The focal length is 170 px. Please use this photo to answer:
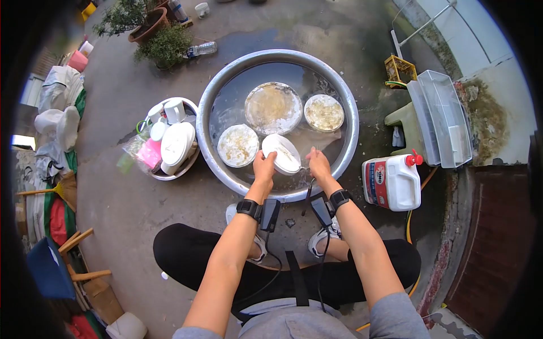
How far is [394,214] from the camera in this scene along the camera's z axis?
684mm

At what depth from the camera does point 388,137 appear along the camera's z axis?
2.233 feet

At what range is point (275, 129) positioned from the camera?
0.570m

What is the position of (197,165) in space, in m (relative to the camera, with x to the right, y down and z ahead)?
(-0.332, -0.039, 0.684)

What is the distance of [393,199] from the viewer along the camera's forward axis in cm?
46.6

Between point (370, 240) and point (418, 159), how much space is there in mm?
307

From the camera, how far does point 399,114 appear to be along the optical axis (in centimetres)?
55.3

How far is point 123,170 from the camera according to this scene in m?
0.535

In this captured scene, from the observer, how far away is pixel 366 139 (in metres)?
0.686

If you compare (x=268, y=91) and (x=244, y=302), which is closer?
(x=244, y=302)

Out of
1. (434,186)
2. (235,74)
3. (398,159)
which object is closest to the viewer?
(398,159)

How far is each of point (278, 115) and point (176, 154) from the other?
366 millimetres

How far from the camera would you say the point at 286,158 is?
53.4 centimetres

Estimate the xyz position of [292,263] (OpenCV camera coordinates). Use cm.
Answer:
(5.3, 28.7, 50.9)

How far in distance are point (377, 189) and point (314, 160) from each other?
29.1cm

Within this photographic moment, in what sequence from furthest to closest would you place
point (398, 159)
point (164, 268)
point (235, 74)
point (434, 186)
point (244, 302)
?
1. point (434, 186)
2. point (235, 74)
3. point (398, 159)
4. point (244, 302)
5. point (164, 268)

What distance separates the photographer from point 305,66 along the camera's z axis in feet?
1.803

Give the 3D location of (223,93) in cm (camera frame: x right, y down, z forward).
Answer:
(-19.4, -30.3, 57.2)

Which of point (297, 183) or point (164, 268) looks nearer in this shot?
point (164, 268)

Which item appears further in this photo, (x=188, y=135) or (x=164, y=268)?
(x=188, y=135)

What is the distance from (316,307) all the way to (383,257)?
23.3 centimetres

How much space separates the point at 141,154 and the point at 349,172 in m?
0.841

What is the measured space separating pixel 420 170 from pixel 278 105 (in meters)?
0.790
